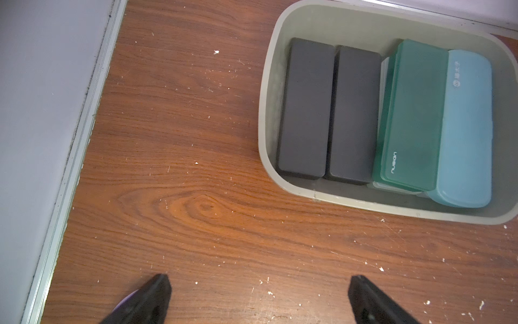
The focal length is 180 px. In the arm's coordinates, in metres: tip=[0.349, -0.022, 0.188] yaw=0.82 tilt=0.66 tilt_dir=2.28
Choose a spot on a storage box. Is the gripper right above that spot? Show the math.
Storage box: at (369, 28)
Spot straight below the gripper: (249, 231)
Gap right in the image ≈ 0.177 m
Gap up in the image ≈ 0.275 m
Image right, in the arm's axes = (cos(yaw), sin(yaw)) = (cos(0.82), sin(0.82)) = (0.682, 0.731)
Image up, in the arm's axes = (-sin(yaw), cos(yaw)) = (-0.731, 0.682)
Move = gap right * image right + gap up * image up = 0.177 * (0.682, 0.731) + 0.275 * (-0.731, 0.682) = (-0.080, 0.317) m
New position = tip + move = (0.349, -0.022) + (-0.080, 0.317) = (0.269, 0.295) m
Distance to move = sqrt((-0.080)^2 + 0.317^2) = 0.327 m
Lined up (within 0.02 m)? 0.327 >= 0.02, so no
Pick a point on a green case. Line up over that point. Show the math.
Green case: at (411, 124)
Spot straight below the gripper: (249, 231)
Gap right in the image ≈ 0.220 m
Gap up in the image ≈ 0.135 m
Image right, in the arm's axes = (cos(yaw), sin(yaw)) = (cos(0.82), sin(0.82)) = (0.682, 0.731)
Image up, in the arm's axes = (-sin(yaw), cos(yaw)) = (-0.731, 0.682)
Move = gap right * image right + gap up * image up = 0.220 * (0.682, 0.731) + 0.135 * (-0.731, 0.682) = (0.051, 0.253) m
New position = tip + move = (0.349, -0.022) + (0.051, 0.253) = (0.400, 0.231) m
Distance to move = sqrt(0.051^2 + 0.253^2) = 0.258 m
Already lined up (within 0.02 m)? 0.258 >= 0.02, so no
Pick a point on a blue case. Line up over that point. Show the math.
Blue case: at (463, 189)
Spot straight below the gripper: (249, 231)
Gap right in the image ≈ 0.286 m
Gap up in the image ≈ 0.052 m
Image right, in the arm's axes = (cos(yaw), sin(yaw)) = (cos(0.82), sin(0.82)) = (0.682, 0.731)
Image up, in the arm's axes = (-sin(yaw), cos(yaw)) = (-0.731, 0.682)
Move = gap right * image right + gap up * image up = 0.286 * (0.682, 0.731) + 0.052 * (-0.731, 0.682) = (0.157, 0.245) m
New position = tip + move = (0.349, -0.022) + (0.157, 0.245) = (0.506, 0.223) m
Distance to move = sqrt(0.157^2 + 0.245^2) = 0.291 m
Already lined up (within 0.02 m)? 0.291 >= 0.02, so no
